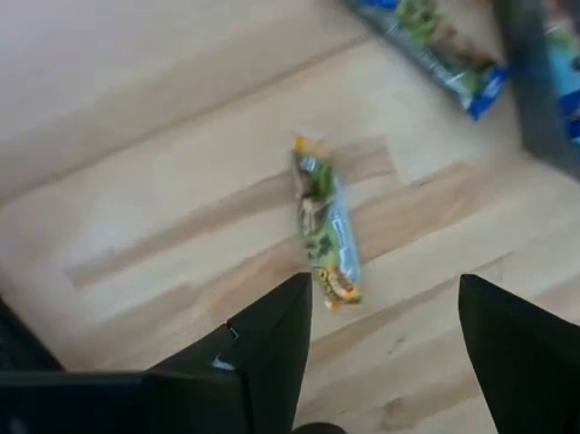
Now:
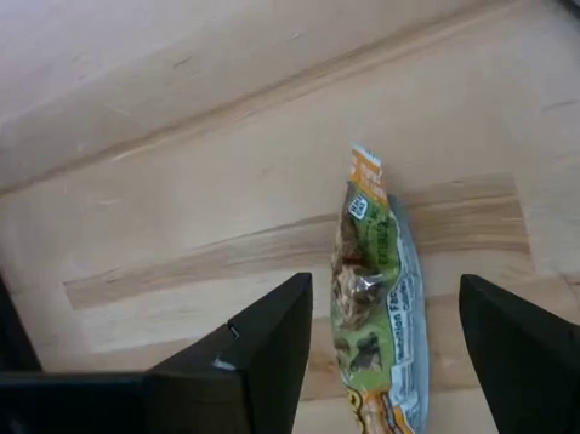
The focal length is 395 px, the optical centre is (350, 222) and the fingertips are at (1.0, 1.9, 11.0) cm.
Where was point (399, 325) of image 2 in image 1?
[338, 227]
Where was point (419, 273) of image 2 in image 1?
[343, 195]
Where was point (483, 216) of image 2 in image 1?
[371, 158]
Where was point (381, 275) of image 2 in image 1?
[328, 199]
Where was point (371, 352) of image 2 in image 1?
[327, 244]
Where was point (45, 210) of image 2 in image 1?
[34, 215]
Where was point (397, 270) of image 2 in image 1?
[335, 195]
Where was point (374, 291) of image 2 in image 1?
[324, 210]
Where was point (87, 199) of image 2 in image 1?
[80, 197]
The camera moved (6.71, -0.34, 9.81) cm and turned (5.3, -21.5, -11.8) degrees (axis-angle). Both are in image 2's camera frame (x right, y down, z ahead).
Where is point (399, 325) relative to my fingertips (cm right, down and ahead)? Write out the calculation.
In image 1: (338, 227)
Lens distortion: small
Without the rotation = (338, 227) rotated by (-5.3, 21.5, 11.8) degrees = (486, 279)
Disparity in x = 486 - 399 = 87 px
Pixels from centre = 486 - 350 = 136 px
Depth = (focal length × move right - pixels from centre × move ahead) / disparity = (395 × 6.71 - 136 × 9.81) / 87 = (2650.45 - 1334.16) / 87 = 1316.29 / 87 = 15.1 cm
Right of the camera = (x - centre x) × depth / focal length = (399 - 350) × 15.1 / 395 = 1.9 cm
Down from the camera = (y - centre y) × depth / focal length = (325 - 222) × 15.1 / 395 = 3.9 cm
From the fingertips = (right, down, depth) - fingertips = (1.9, 3.9, 15.1) - (1.0, 1.9, 11.0) = (0.9, 2.0, 4.1) cm
Between the fingers? no
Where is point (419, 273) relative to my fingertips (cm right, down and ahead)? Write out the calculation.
In image 1: (343, 195)
Lens distortion: small
Without the rotation = (343, 195) rotated by (-5.3, 21.5, 11.8) degrees = (499, 246)
Disparity in x = 499 - 419 = 80 px
Pixels from centre = 499 - 350 = 149 px
Depth = (focal length × move right - pixels from centre × move ahead) / disparity = (395 × 6.71 - 149 × 9.81) / 80 = (2650.45 - 1461.69) / 80 = 1188.76 / 80 = 14.9 cm
Right of the camera = (x - centre x) × depth / focal length = (419 - 350) × 14.9 / 395 = 2.6 cm
Down from the camera = (y - centre y) × depth / focal length = (273 - 222) × 14.9 / 395 = 1.9 cm
From the fingertips = (right, down, depth) - fingertips = (2.6, 1.9, 14.9) - (1.0, 1.9, 11.0) = (1.6, 0.0, 3.9) cm
Between the fingers? no
